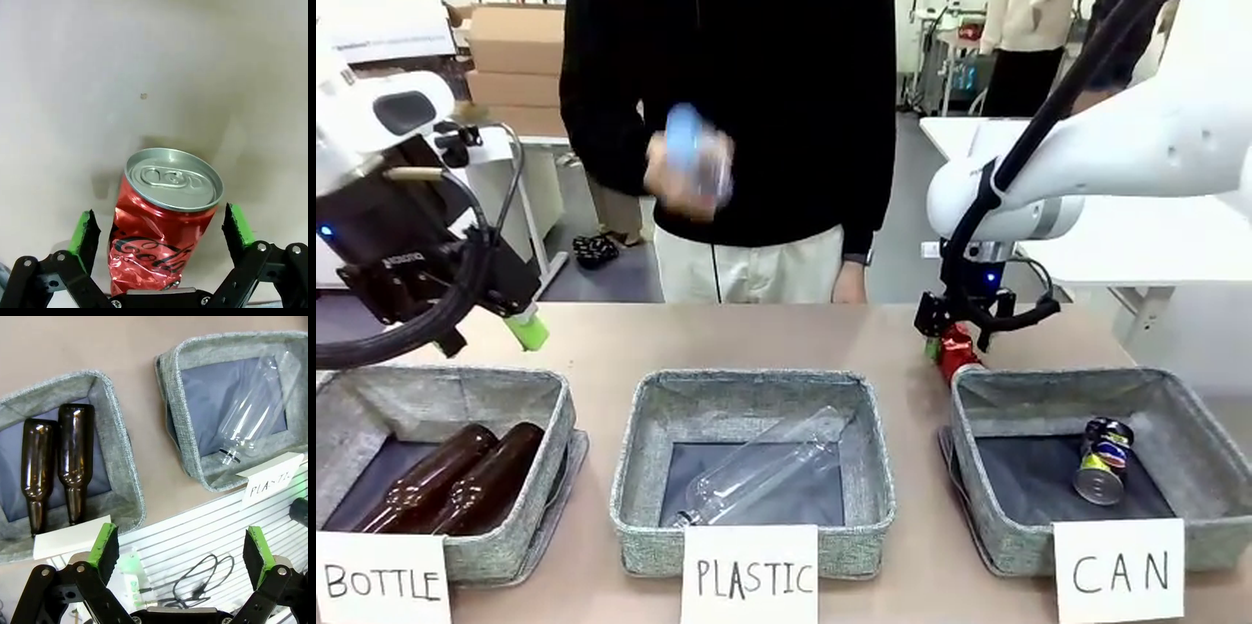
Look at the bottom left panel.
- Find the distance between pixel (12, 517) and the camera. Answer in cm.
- 36.1 centimeters.
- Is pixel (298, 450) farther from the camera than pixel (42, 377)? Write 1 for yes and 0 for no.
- 1
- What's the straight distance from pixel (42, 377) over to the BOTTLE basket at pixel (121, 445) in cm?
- 19.2 centimeters.
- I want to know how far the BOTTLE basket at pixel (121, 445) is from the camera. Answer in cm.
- 28.9 centimeters.
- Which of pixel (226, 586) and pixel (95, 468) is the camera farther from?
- Pixel (226, 586).
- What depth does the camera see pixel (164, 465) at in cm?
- 40.1 centimeters.
